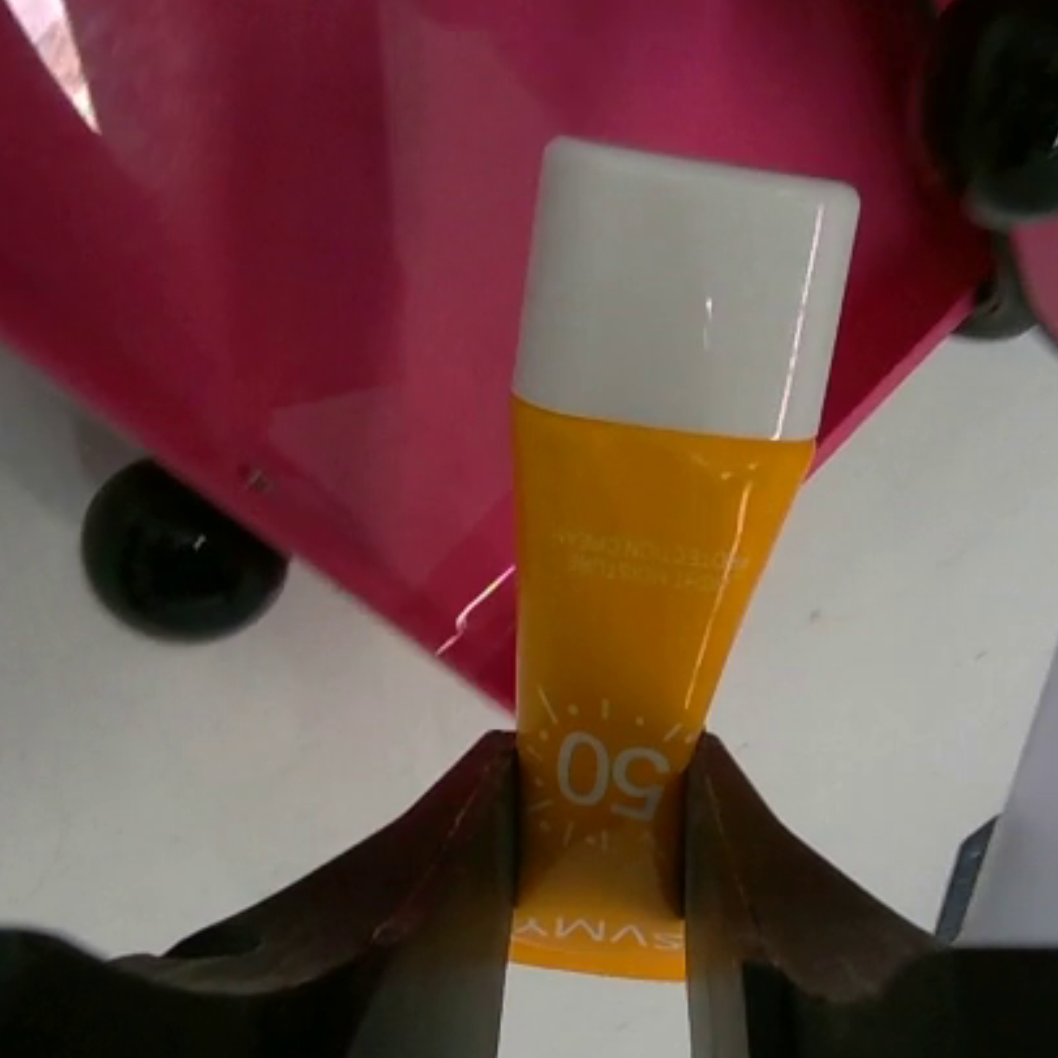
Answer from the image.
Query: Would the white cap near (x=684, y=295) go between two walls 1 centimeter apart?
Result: no
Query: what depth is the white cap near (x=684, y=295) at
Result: 10.5 centimeters
